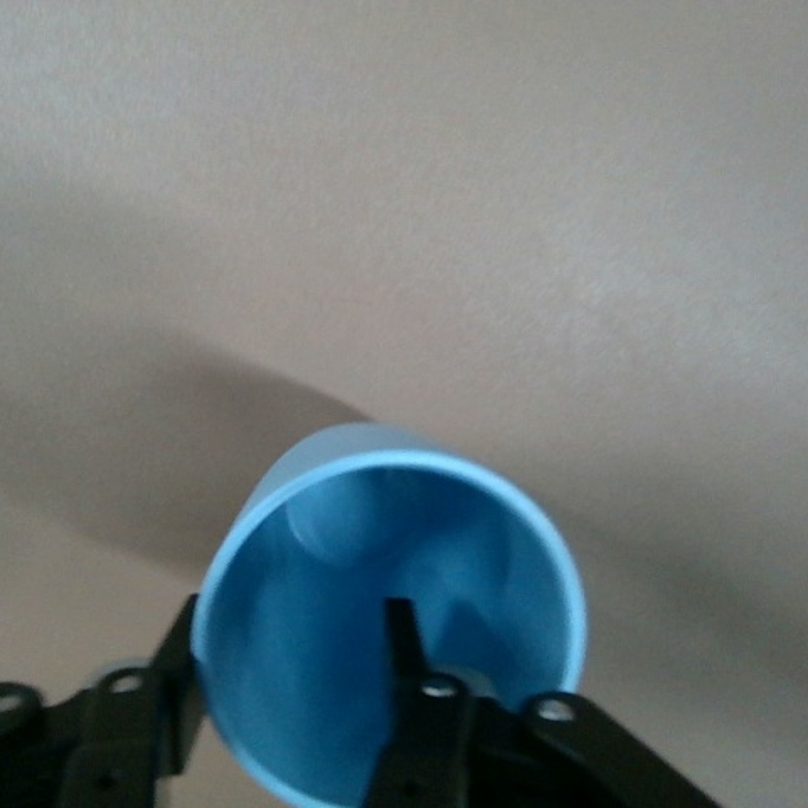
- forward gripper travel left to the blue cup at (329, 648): 2cm
